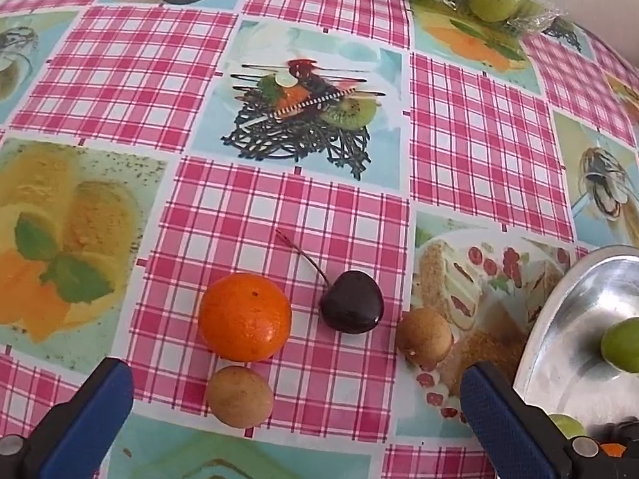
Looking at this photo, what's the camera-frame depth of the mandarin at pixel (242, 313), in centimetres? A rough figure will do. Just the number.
14
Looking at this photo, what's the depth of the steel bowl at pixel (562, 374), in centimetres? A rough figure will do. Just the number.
18
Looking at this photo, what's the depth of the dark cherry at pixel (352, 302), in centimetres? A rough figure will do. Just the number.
16
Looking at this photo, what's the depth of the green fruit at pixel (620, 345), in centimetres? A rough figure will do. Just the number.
17
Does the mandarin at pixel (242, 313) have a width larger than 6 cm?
no
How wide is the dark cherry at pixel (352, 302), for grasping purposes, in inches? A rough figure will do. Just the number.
1
